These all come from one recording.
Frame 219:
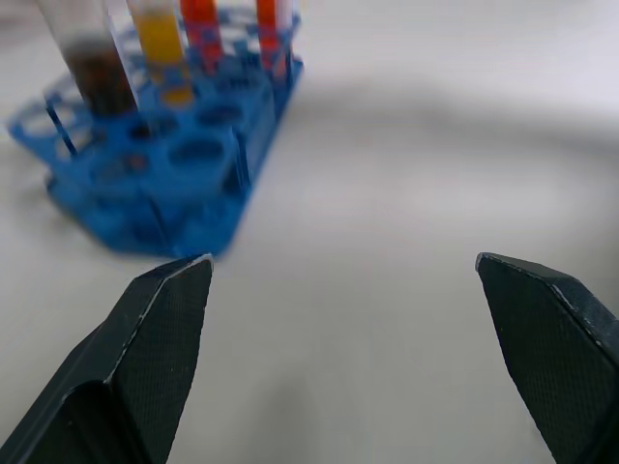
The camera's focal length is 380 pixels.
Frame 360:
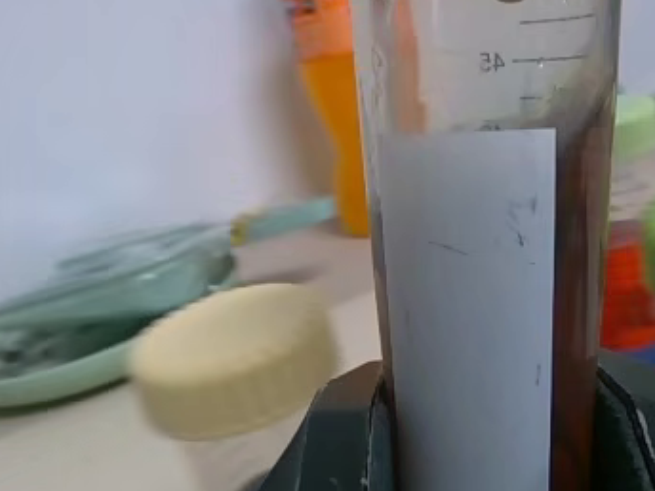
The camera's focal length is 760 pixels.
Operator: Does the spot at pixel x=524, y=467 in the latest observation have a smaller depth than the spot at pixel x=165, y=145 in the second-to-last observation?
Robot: Yes
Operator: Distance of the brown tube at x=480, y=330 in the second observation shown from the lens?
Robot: 0.071 m
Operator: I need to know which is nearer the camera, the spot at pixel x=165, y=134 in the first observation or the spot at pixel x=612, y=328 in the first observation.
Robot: The spot at pixel x=612, y=328 in the first observation
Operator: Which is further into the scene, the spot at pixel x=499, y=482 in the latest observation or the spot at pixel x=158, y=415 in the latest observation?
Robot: The spot at pixel x=158, y=415 in the latest observation
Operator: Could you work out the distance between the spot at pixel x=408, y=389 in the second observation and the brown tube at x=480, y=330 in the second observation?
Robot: 0.011 m
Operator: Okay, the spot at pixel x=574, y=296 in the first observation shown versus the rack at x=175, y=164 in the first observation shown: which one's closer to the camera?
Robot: The spot at pixel x=574, y=296 in the first observation shown
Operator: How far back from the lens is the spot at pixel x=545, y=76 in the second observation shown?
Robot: 0.067 m
